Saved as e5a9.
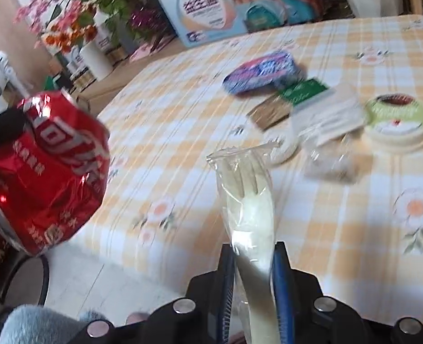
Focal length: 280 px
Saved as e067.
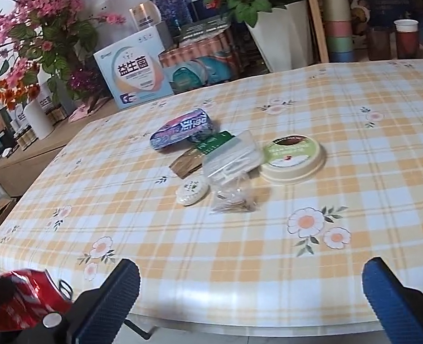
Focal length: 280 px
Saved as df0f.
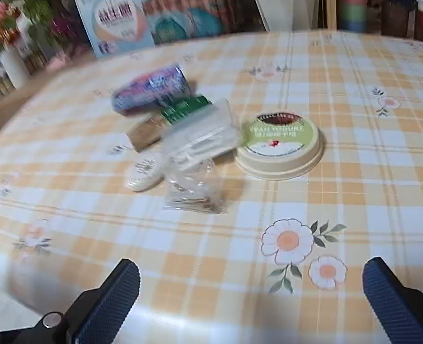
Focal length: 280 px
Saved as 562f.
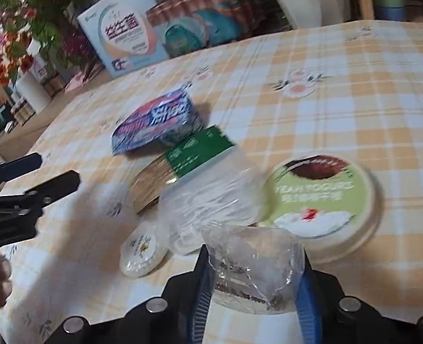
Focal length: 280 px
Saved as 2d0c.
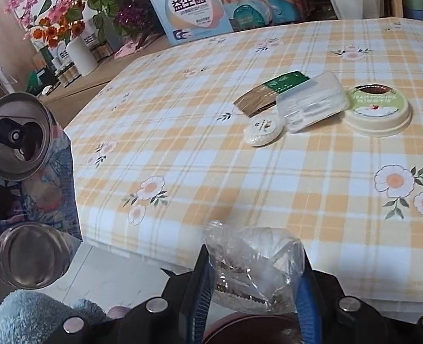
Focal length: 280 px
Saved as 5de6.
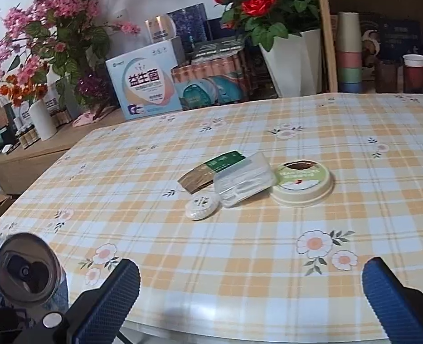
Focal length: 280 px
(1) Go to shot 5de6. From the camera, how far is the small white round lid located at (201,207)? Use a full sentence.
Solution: Along the camera's viewing axis, the small white round lid located at (201,207) is 0.357 meters out.
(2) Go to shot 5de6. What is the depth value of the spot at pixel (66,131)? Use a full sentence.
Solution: Relative to the camera, the spot at pixel (66,131) sits at a depth of 1.205 meters.
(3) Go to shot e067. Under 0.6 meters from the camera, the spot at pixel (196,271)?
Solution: Yep.
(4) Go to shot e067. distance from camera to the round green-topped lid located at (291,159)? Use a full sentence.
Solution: The picture puts the round green-topped lid located at (291,159) at a depth of 0.328 meters.
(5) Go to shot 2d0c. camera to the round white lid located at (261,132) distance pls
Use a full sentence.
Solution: The distance from the camera to the round white lid located at (261,132) is 0.304 meters.
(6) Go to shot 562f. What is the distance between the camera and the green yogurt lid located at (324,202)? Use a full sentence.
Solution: The z-distance from the camera to the green yogurt lid located at (324,202) is 0.162 meters.
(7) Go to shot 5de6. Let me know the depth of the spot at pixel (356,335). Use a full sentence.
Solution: Along the camera's viewing axis, the spot at pixel (356,335) is 0.183 meters out.
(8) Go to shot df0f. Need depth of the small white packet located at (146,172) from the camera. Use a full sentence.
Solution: The small white packet located at (146,172) is at a depth of 0.269 meters.
